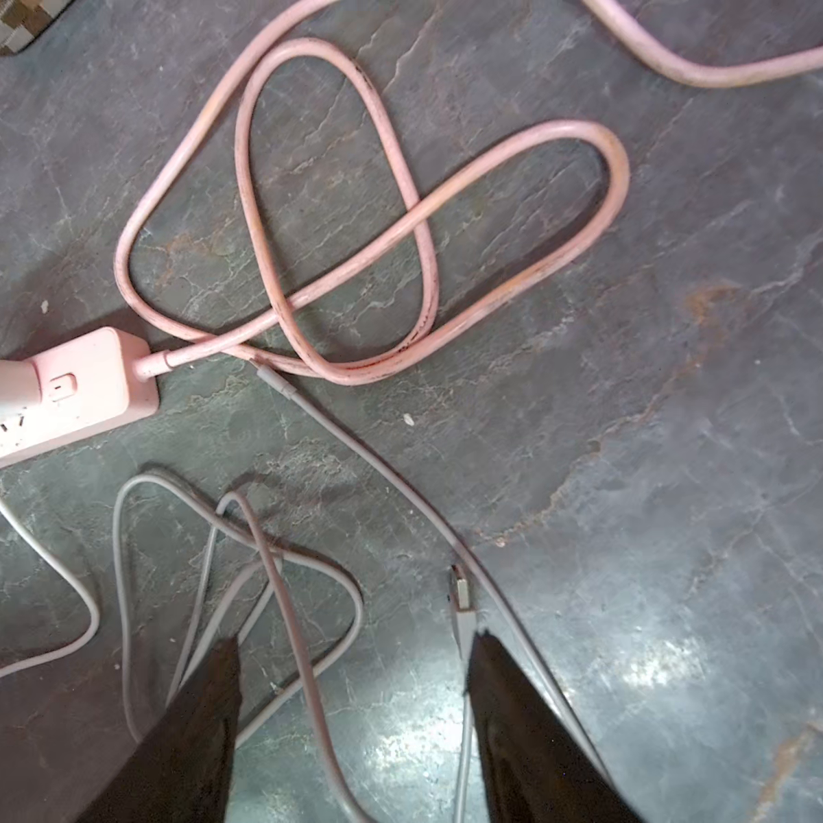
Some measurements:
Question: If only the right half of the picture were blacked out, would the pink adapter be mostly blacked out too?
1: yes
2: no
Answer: 2

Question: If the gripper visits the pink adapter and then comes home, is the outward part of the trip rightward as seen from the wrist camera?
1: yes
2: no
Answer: 2

